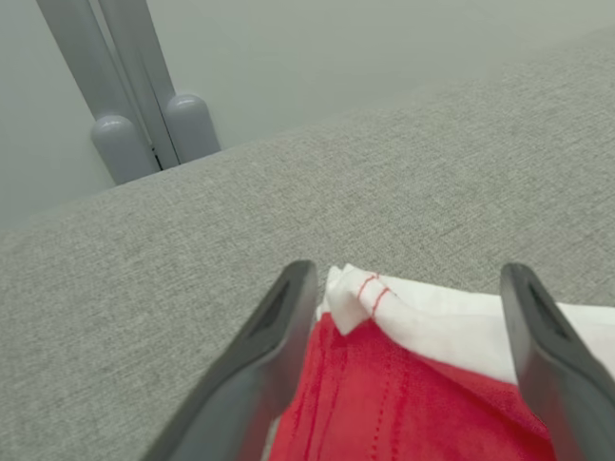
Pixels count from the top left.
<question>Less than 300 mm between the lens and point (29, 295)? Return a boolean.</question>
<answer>true</answer>
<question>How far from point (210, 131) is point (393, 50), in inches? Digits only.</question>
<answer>9.3</answer>
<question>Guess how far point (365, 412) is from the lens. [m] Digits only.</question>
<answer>0.121</answer>
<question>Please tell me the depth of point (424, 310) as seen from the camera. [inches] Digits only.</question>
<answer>5.5</answer>
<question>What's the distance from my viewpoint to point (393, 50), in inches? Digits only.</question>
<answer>22.0</answer>
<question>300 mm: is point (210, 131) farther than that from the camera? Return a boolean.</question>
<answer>true</answer>
